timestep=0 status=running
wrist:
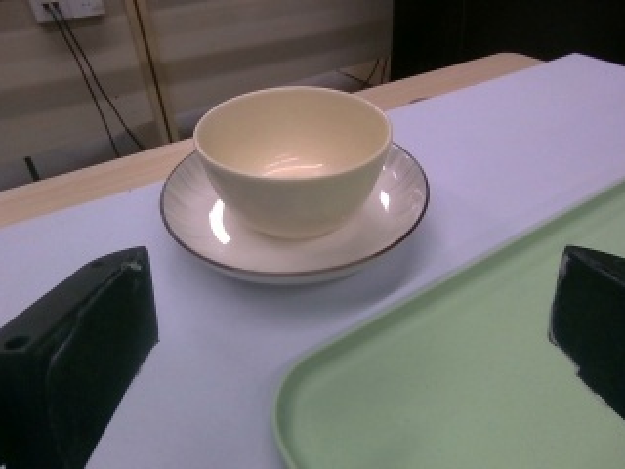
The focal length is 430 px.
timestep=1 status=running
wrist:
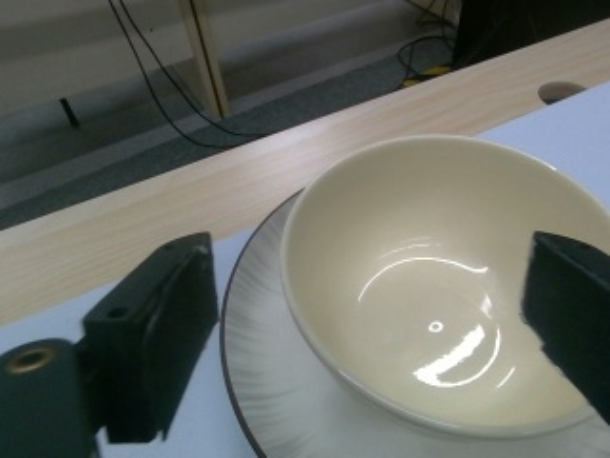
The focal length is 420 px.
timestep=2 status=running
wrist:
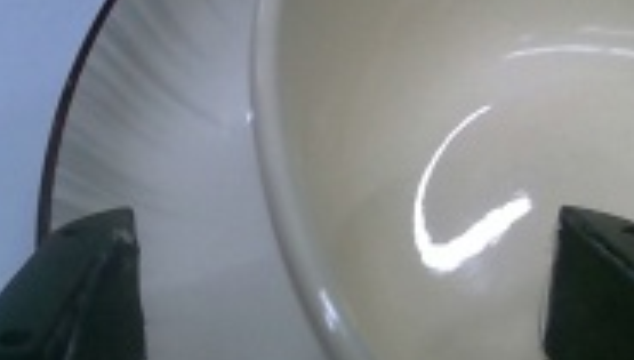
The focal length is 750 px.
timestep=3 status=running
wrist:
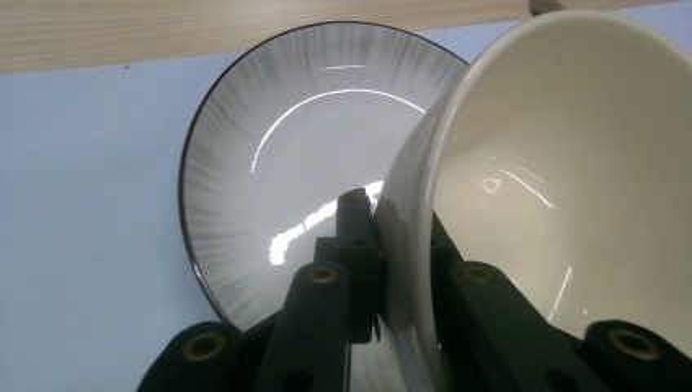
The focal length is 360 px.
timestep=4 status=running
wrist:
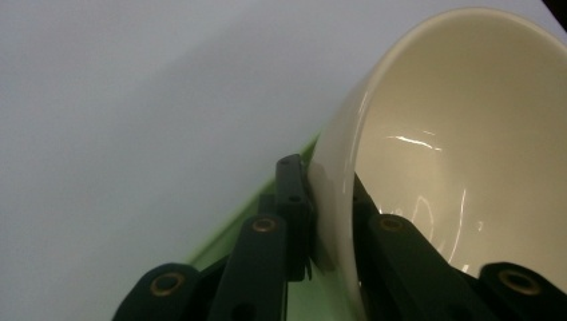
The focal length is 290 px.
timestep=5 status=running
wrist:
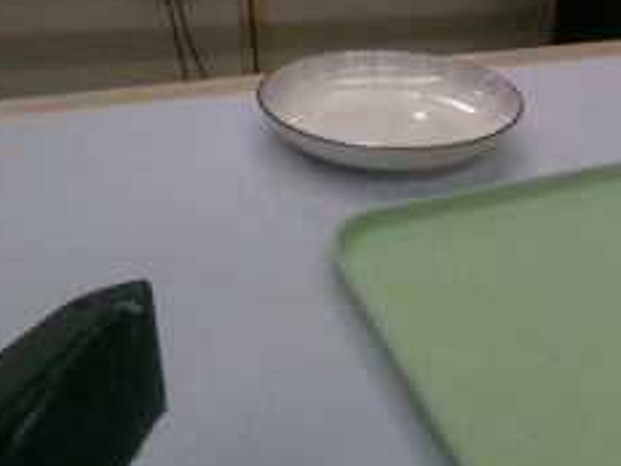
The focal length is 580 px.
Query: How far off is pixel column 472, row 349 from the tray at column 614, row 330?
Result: Approx. 6.8 cm.
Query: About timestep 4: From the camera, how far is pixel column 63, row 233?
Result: Approx. 10.5 cm.
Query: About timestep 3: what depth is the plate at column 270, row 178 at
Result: Approx. 16.8 cm.
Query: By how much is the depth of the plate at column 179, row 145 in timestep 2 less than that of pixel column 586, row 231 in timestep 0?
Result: 15.6 cm.
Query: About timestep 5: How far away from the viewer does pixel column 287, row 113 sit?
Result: Approx. 41.8 cm.
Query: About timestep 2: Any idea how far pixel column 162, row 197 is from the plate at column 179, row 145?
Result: Approx. 1.0 cm.
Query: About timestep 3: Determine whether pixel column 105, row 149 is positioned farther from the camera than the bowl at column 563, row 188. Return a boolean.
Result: True
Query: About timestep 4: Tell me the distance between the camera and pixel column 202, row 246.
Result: Approx. 11.5 cm.
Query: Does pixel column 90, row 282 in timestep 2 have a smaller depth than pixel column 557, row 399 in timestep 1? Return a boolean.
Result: True
